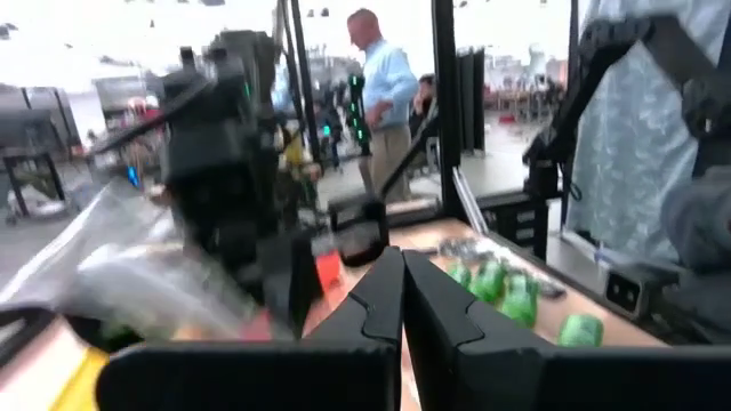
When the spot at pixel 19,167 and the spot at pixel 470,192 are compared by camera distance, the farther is the spot at pixel 19,167.
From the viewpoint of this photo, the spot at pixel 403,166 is 0.843 meters away.
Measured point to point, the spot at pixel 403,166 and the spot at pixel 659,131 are 1.995 meters apart.
